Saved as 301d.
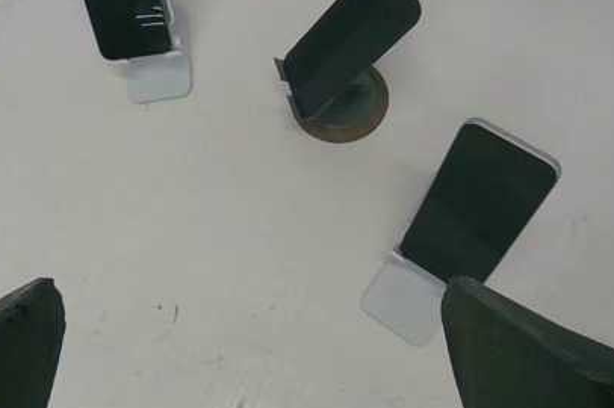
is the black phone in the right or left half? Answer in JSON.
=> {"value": "right"}
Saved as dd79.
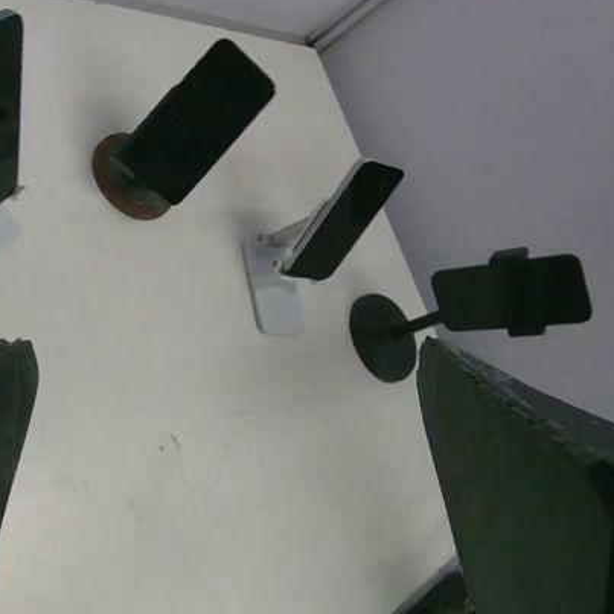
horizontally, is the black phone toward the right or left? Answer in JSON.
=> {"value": "left"}
